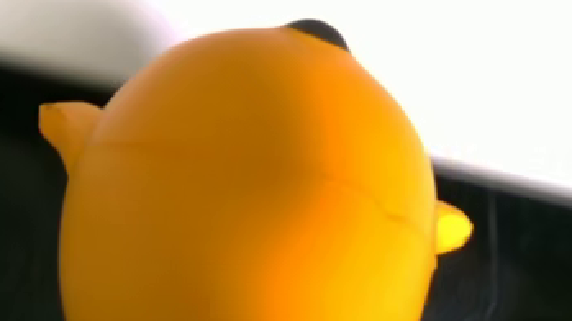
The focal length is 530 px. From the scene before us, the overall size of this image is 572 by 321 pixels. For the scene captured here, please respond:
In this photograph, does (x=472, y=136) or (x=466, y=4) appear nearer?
(x=472, y=136)

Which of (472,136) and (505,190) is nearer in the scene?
(472,136)

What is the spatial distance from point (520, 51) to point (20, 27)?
0.228 metres

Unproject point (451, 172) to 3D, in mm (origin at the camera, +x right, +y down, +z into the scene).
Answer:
(69, 5, 239)

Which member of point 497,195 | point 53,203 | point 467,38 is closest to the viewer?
point 467,38

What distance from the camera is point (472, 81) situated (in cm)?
25.0

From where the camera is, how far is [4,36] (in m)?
0.219

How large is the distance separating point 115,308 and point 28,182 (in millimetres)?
257

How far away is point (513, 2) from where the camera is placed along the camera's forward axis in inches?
10.46

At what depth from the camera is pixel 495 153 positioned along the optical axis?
240 millimetres

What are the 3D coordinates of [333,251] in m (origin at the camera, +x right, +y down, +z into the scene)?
(0.005, 0.011, 0.067)

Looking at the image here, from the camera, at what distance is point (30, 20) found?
22.3 centimetres

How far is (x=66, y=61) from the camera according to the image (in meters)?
0.220

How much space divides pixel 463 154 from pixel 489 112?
0.025 m

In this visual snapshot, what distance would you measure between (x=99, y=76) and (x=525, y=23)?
0.651 feet

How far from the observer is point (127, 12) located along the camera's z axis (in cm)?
23.2

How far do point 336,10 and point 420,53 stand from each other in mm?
42

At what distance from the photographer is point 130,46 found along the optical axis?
227 millimetres

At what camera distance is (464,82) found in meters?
0.249

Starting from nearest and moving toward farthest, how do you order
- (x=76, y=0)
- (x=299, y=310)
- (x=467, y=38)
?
(x=299, y=310) < (x=76, y=0) < (x=467, y=38)

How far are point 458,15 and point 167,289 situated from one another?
0.232 m

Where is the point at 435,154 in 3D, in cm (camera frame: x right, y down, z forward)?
(6.2, -0.3, 23.6)
